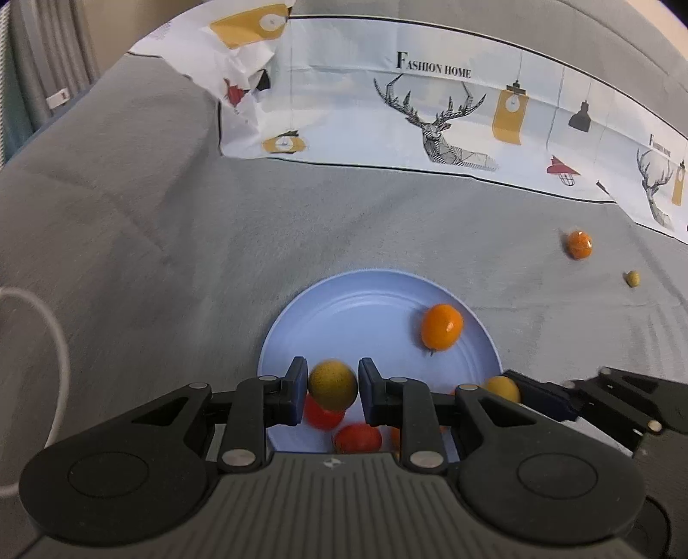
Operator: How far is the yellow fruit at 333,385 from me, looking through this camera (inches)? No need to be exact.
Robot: around 5 inches
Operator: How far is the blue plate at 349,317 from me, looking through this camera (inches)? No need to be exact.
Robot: around 11 inches
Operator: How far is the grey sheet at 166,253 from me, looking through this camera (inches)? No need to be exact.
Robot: around 9 inches
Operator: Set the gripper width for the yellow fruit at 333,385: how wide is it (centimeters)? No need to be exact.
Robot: around 2 centimeters
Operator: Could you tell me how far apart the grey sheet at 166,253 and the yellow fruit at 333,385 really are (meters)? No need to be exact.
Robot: around 0.18 meters
